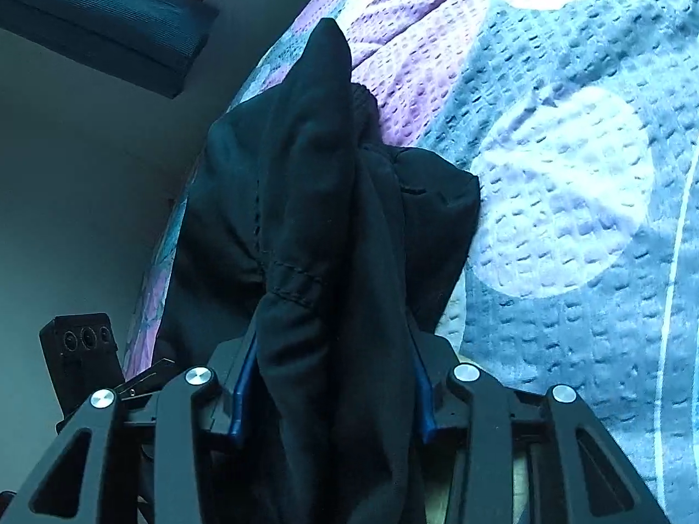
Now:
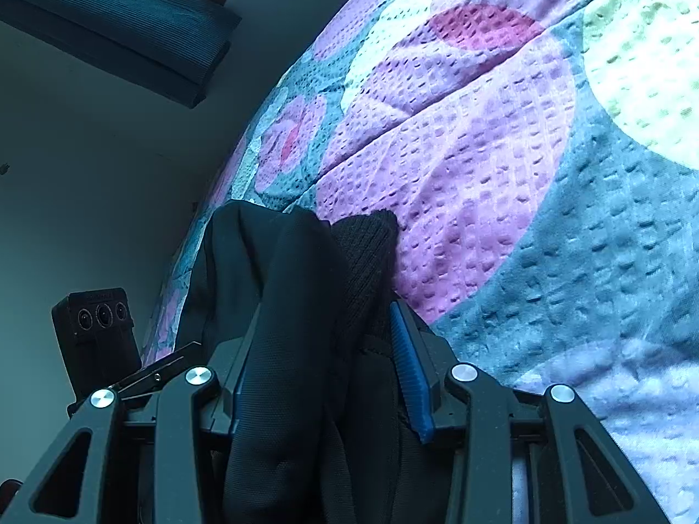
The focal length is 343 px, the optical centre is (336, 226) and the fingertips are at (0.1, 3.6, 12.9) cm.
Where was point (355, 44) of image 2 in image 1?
[333, 14]
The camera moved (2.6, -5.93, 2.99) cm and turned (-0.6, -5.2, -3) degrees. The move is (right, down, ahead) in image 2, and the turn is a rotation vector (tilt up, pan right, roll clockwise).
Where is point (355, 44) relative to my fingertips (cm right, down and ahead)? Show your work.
Match in image 1: (333, 14)
Lens distortion: too large to triangulate
Estimated depth ≈ 28.5 cm
Right of the camera ≈ 1.8 cm
Down from the camera ≈ -16.9 cm
Offset = (right, down, depth) − fingertips = (1.8, -16.9, 28.5) − (0.1, 3.6, 12.9) = (1.7, -20.5, 15.6) cm
Would the fingertips close on that exact spot? no
